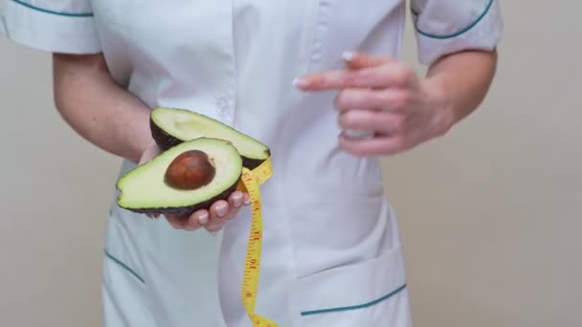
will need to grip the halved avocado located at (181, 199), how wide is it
About 5.8 cm
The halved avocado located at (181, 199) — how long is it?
About 10.9 cm
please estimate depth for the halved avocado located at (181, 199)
About 102.9 cm
